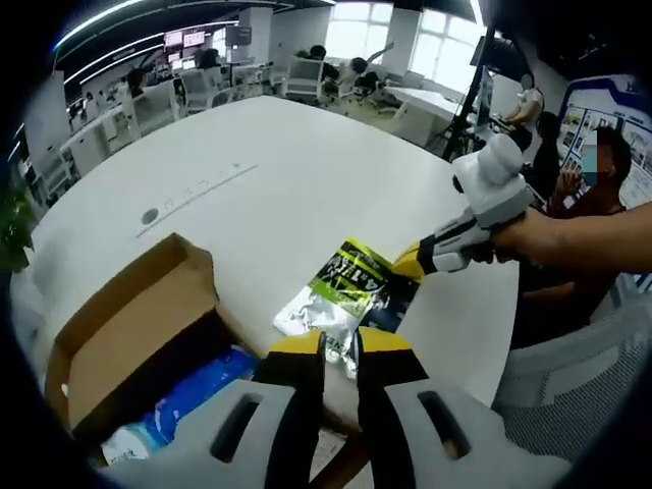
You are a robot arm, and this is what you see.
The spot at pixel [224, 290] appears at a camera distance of 23.3 centimetres.
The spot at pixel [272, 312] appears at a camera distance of 22.8 centimetres.
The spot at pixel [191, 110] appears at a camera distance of 179.5 centimetres.
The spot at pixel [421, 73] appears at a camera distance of 327.5 centimetres.
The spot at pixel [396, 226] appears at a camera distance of 34.7 centimetres.
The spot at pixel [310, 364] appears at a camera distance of 7.3 centimetres.
